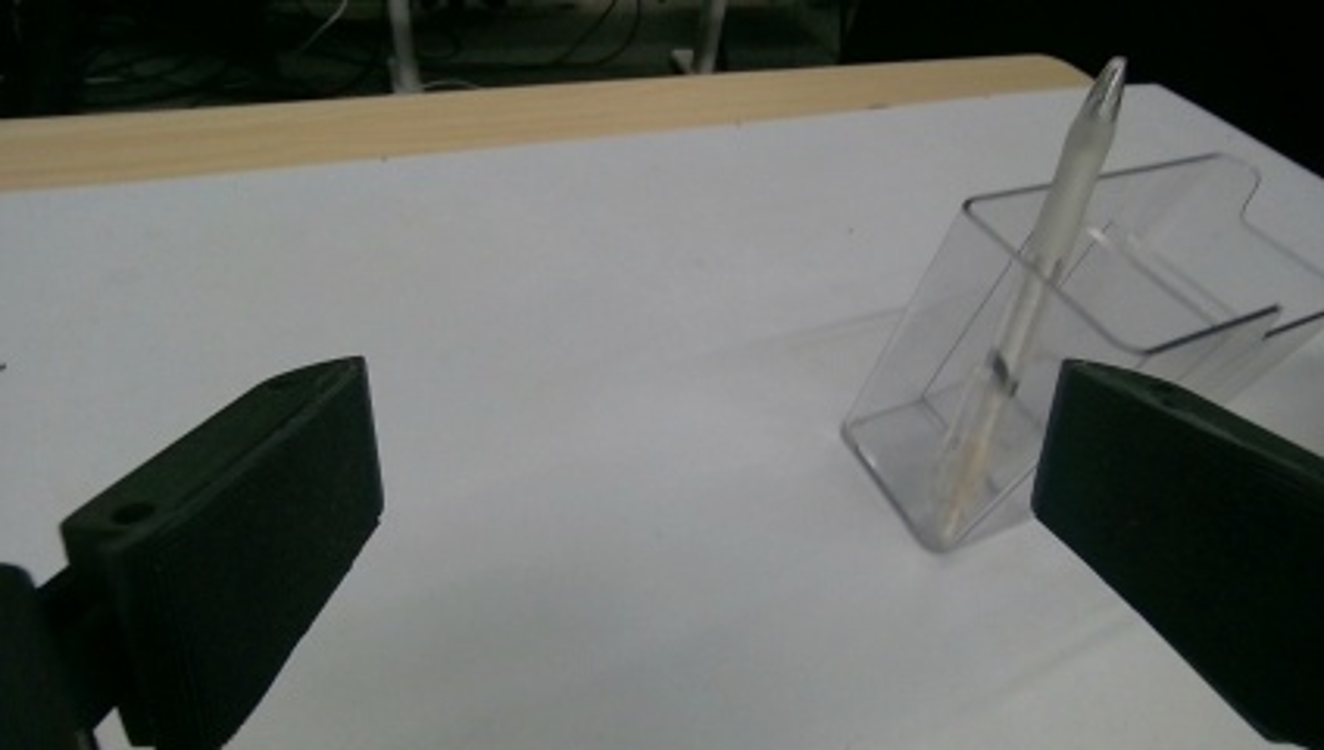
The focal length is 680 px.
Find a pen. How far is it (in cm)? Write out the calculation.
Location: (994, 379)
Opposite edges: (940, 526), (1118, 56)
Size in the image = sqrt((1118 - 940)^2 + (526 - 56)^2) = 503 px
True size ≈ 15.0 cm
Depth = focal length * true size / size in the image = 680 * 15.0 / 503 = 20.3 cm
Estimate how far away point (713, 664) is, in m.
0.196
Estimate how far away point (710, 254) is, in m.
0.320
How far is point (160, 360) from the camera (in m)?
0.235
